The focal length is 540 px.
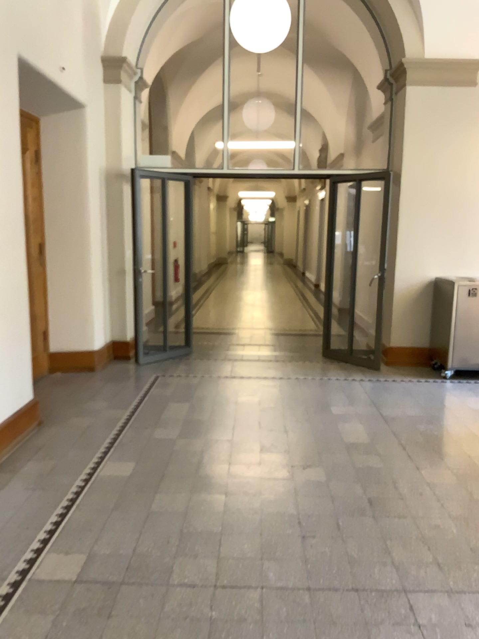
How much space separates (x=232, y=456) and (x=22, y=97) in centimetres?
321

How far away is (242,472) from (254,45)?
325 cm

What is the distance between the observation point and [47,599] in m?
2.18

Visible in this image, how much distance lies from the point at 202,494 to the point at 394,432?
1678mm

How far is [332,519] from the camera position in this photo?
2801 mm

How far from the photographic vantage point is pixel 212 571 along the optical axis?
7.77 feet

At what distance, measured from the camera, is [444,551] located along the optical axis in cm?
253

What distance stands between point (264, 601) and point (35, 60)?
388cm

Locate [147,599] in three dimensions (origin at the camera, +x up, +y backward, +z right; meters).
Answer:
(-1.17, -2.19, -0.37)

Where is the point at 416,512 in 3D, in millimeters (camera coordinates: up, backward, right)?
(-1072, -2887, 959)

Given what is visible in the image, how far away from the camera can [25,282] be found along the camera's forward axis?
3883 mm

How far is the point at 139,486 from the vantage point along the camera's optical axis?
3143 mm

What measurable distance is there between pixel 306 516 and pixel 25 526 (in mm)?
1437

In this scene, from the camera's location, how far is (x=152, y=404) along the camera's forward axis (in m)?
4.60

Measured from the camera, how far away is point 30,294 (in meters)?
4.63

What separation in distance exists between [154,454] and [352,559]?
1.58 meters

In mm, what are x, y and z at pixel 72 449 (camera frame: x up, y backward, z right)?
(-929, -3646, -1129)

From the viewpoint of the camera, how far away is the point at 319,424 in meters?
4.17
